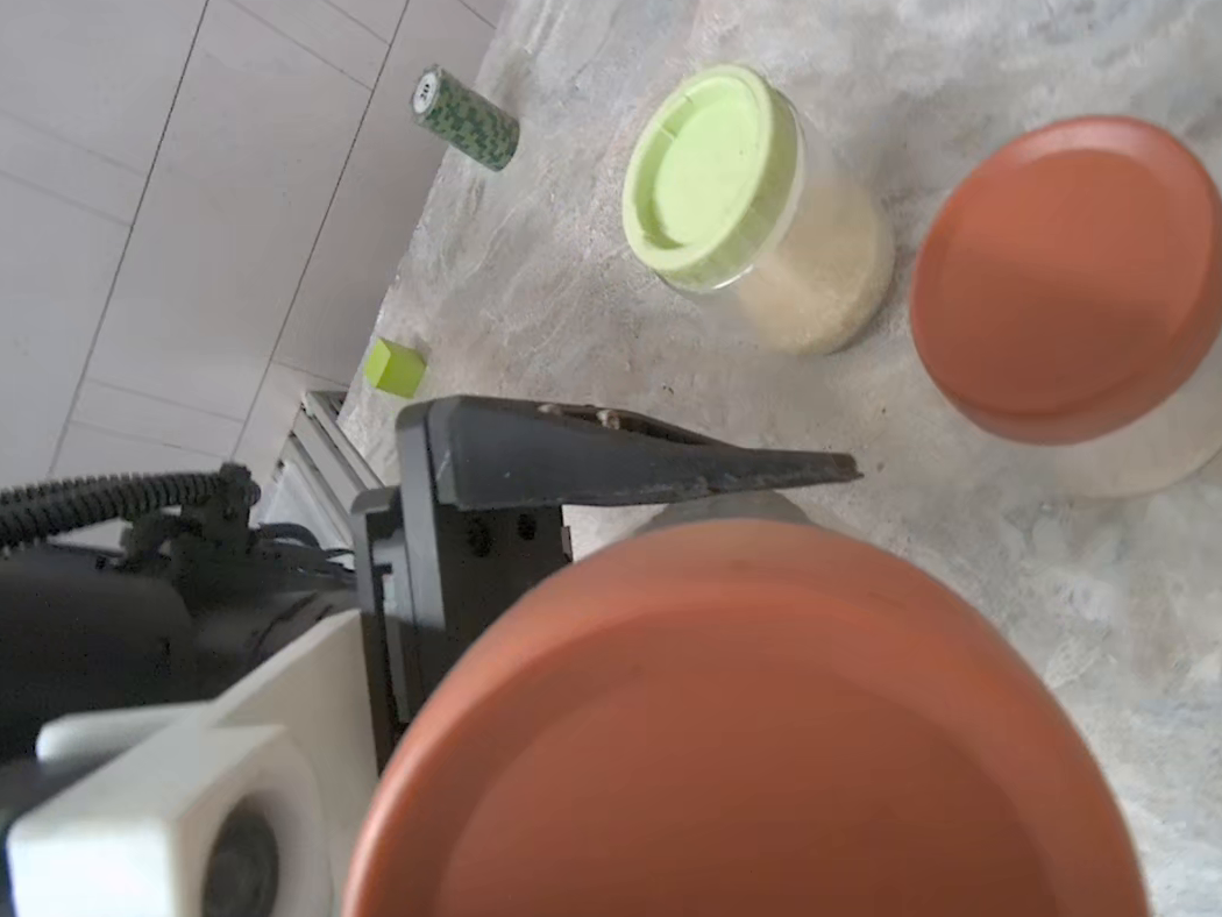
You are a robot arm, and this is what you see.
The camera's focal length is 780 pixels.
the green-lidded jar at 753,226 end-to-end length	13cm
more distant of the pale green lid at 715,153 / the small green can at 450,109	the small green can
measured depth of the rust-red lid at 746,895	8cm
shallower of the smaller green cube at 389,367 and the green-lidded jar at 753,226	the green-lidded jar
